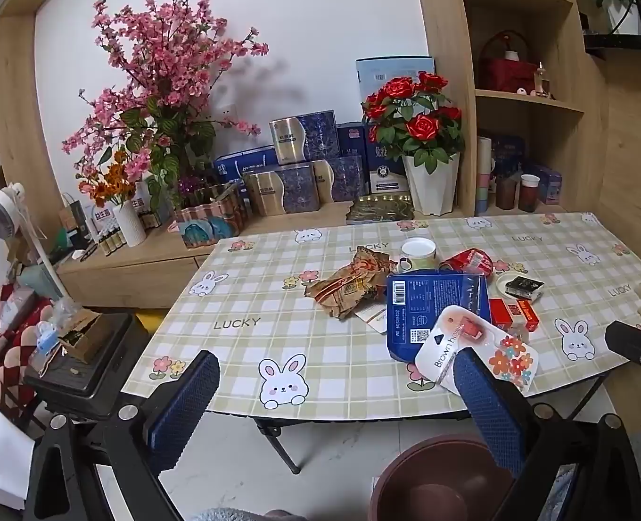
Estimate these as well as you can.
Of the spot at 393,437 and the spot at 267,210, the shallower in depth is the spot at 393,437.
The camera sees the spot at 417,176 at a depth of 30.1 inches.
Of the spot at 527,362 and the spot at 512,222, the one in front from the camera's view is the spot at 527,362.
The distance separating the spot at 393,437 and the spot at 512,222 is roughly 27.7 inches.
Going straight from the spot at 417,176 to the spot at 449,339 covers 21.7 inches.
The spot at 449,339 has a depth from the camera of 13.6 inches.
The picture puts the spot at 260,61 at a depth of 35.8 inches.
The distance of the spot at 260,61 from the spot at 527,362 is about 47.5 inches.
